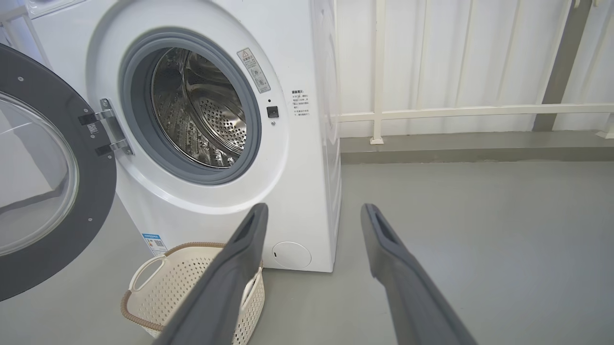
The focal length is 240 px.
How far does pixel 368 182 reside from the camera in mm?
1069

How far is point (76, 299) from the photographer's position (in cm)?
68.0

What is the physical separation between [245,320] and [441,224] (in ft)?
2.142

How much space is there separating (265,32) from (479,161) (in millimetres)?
1158

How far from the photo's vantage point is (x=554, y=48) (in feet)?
3.040

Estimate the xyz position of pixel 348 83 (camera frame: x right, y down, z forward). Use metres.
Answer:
(0.212, -0.437, 1.169)

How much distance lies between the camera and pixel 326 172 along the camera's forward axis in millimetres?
514

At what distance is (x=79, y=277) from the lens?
2.508 ft

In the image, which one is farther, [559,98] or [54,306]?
[559,98]

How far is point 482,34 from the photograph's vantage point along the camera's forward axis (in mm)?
984

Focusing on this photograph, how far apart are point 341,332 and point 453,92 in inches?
44.70

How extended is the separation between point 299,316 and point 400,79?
3.569ft

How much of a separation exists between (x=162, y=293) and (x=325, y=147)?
541 mm

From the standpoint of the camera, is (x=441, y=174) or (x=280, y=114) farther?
(x=441, y=174)

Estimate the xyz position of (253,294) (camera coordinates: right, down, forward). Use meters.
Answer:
(-0.105, 0.253, 0.488)

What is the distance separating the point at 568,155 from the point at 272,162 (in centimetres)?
132.2

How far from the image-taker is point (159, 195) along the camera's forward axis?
0.615 meters

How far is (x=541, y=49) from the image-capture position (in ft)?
3.139

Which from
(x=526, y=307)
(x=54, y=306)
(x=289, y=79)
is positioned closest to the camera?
(x=289, y=79)

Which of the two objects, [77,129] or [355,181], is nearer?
[77,129]

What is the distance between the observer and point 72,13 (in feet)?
1.415

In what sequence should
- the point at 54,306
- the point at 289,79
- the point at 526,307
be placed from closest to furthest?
the point at 289,79
the point at 526,307
the point at 54,306

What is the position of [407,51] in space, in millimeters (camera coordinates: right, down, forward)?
(469, -551, 1078)
